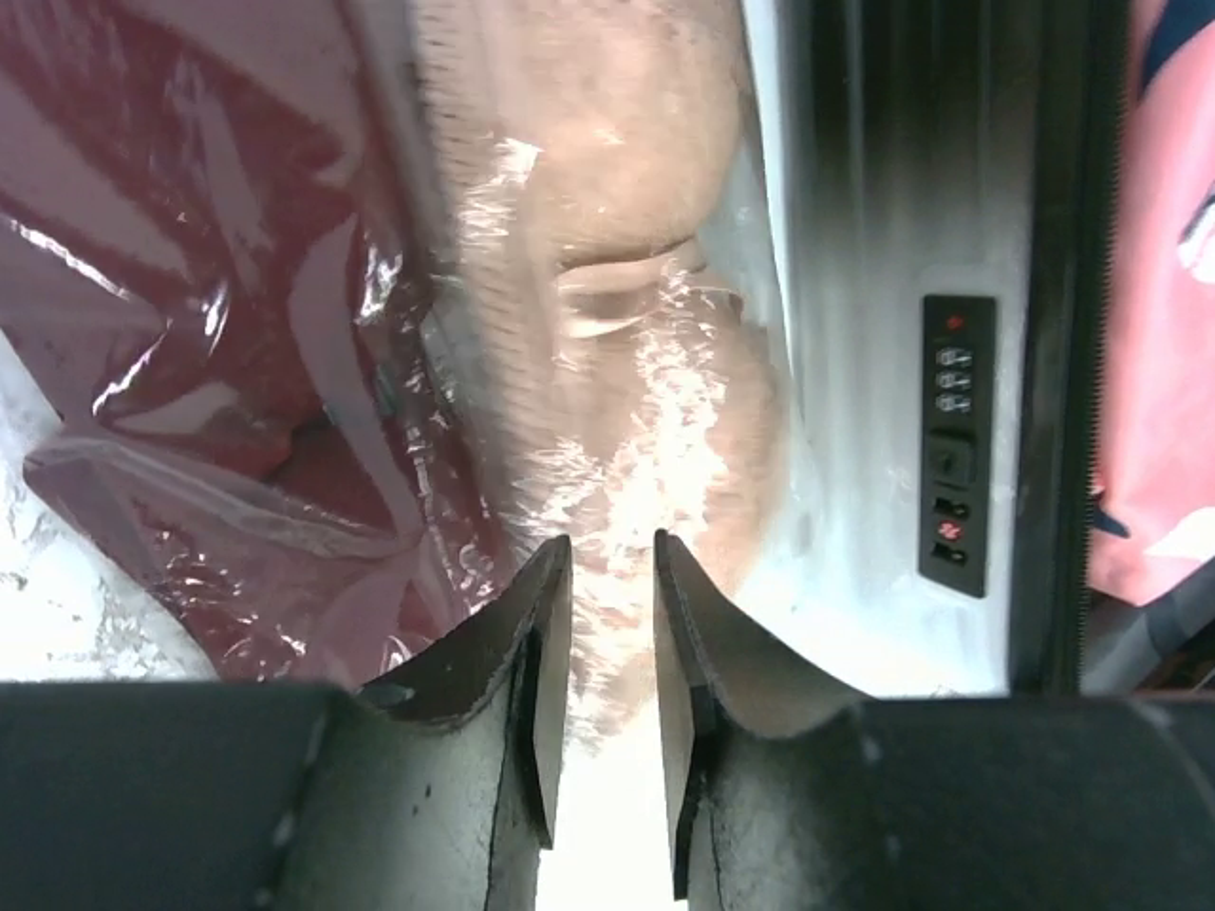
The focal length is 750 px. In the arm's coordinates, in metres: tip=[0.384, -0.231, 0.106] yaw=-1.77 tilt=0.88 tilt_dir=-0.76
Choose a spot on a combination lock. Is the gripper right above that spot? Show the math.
Combination lock: at (959, 446)
Going straight down, the gripper lands at: (509, 506)
Offset right in the image ≈ 0.140 m
Offset up in the image ≈ 0.007 m
Image right, in the arm's axes = (cos(yaw), sin(yaw)) = (cos(-1.77), sin(-1.77)) = (-0.198, -0.980)
Image up, in the arm's axes = (-sin(yaw), cos(yaw)) = (0.980, -0.198)
Move = offset right · image right + offset up · image up = 0.140 · (-0.198, -0.980) + 0.007 · (0.980, -0.198) = (-0.021, -0.139) m
New position = tip + move = (0.384, -0.231) + (-0.021, -0.139) = (0.363, -0.370) m
Distance to move = √((-0.021)² + (-0.139)²) = 0.141 m
Lined up (within 0.02 m)? 0.141 ≥ 0.02, so no
